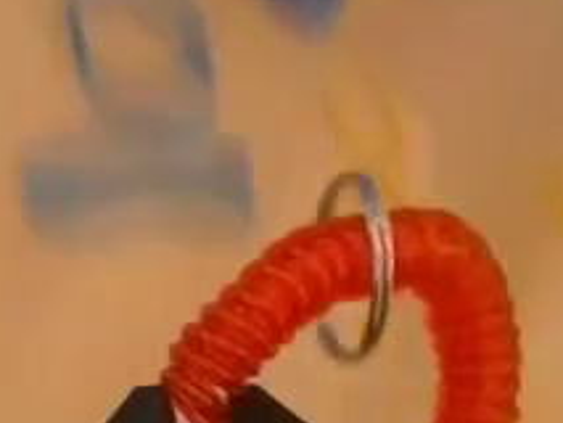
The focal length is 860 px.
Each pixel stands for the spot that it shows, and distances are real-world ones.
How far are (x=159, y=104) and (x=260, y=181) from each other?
0.045m

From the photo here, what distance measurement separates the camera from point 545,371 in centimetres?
31.0

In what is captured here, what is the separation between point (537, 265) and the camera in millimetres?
328

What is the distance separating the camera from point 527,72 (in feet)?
1.206

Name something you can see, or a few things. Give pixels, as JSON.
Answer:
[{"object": "small metal ring", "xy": [355, 270]}]

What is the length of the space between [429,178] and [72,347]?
0.147m

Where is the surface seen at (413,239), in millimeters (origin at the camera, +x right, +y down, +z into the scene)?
(16, 4, 116)

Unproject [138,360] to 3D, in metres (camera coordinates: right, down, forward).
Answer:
(-0.045, 0.047, 0.265)

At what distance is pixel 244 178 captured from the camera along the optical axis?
0.306m

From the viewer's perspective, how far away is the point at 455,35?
365 mm

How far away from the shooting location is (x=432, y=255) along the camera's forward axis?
0.118 metres

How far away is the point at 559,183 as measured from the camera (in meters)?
0.347

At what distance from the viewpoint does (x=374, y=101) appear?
0.338 m

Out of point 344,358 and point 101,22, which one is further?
point 101,22

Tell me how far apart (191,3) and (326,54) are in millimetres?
55

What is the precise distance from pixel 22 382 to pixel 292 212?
0.364 ft
